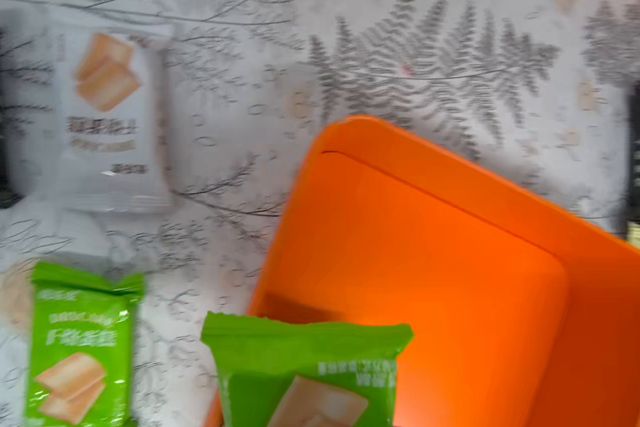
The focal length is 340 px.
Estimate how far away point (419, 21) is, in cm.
19.5
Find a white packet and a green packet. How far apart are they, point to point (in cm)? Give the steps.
White packet: pixel (107, 59), depth ≈ 15.7 cm
Green packet: pixel (81, 345), depth ≈ 16.0 cm
Difference across the image ≈ 12.7 cm
Depth difference = 16.0 - 15.7 = 0.3 cm
Straight-line distance = √(difference across the image² + depth difference²) = √(12.7² + 0.3²) = 12.7 cm
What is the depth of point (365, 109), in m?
0.192
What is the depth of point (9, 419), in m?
0.169
